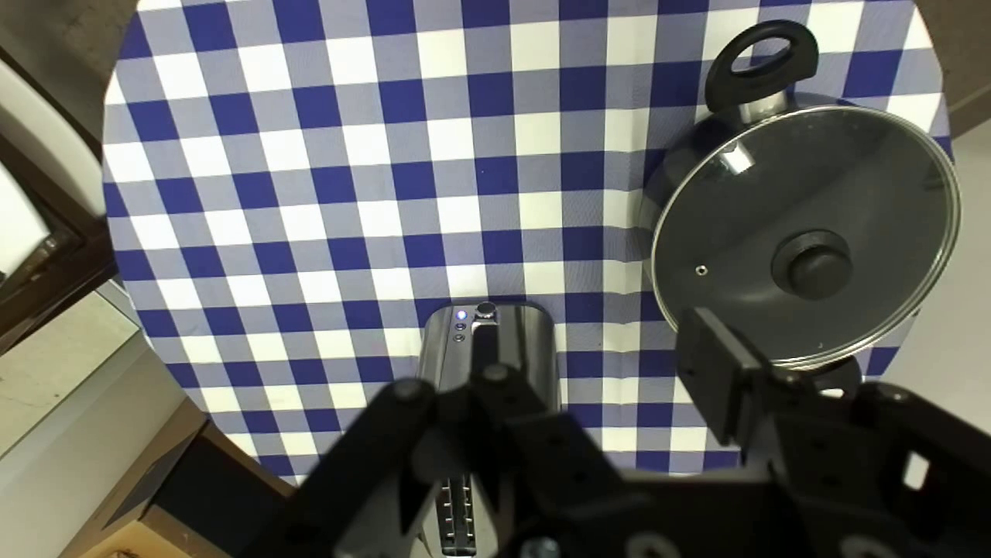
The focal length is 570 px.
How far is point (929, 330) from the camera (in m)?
0.83
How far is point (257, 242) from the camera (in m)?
0.64
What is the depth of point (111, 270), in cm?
95.8
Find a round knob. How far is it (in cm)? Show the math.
Location: (821, 270)
Edges: (820, 246), (820, 299)
Span in the image = 299 - 246 = 53 px
Actual span ≈ 4.1 cm
Distance = focal length · actual span / span in the image = 570 · 4.1 / 53 = 44.1 cm
